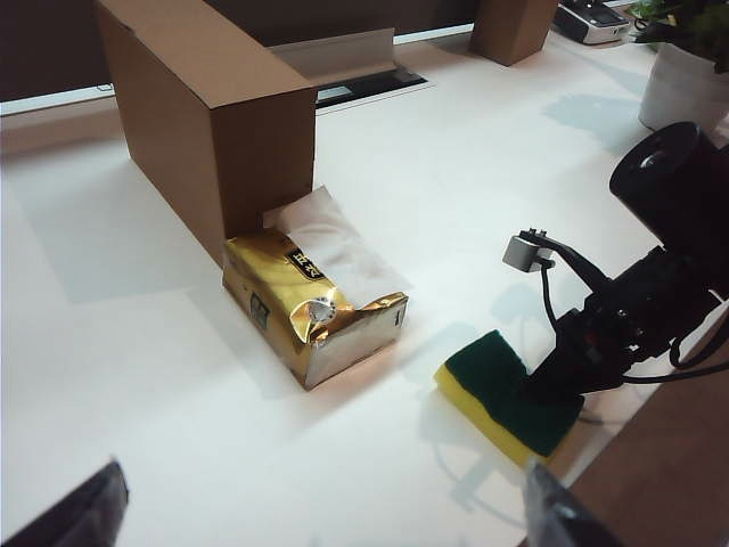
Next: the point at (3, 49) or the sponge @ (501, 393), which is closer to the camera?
The sponge @ (501, 393)
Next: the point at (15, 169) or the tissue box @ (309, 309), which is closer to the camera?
The tissue box @ (309, 309)
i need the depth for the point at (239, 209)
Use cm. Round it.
43 centimeters
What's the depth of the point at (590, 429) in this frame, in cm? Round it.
42 centimeters
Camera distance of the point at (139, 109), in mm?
497 millimeters
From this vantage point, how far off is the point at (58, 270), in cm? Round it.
46 centimeters
